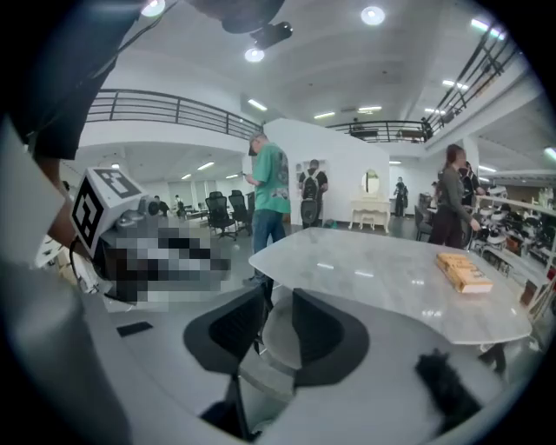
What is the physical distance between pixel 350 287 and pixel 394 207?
5345 millimetres

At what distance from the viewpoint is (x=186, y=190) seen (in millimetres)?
5299

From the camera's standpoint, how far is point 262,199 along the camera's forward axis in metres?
1.159

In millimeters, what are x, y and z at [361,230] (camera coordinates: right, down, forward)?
(2064, 203, 2985)

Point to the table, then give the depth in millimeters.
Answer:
(383, 279), 363 millimeters

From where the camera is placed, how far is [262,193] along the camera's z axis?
45.33 inches

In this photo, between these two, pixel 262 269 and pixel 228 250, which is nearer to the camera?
pixel 262 269

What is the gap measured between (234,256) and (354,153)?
360.8 centimetres

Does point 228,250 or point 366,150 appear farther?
point 366,150

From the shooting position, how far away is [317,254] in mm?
593

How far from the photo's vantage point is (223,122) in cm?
309.7

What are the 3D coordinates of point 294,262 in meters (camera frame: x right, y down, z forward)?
(0.062, 0.169, 0.532)

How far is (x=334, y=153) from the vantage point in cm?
304.5

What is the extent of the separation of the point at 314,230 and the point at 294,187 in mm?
3077

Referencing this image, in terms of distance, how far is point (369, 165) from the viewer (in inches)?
107.83

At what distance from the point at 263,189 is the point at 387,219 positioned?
3.150 metres

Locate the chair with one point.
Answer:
[275, 343]

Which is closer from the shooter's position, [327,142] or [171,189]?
[327,142]

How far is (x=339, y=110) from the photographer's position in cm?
432.0
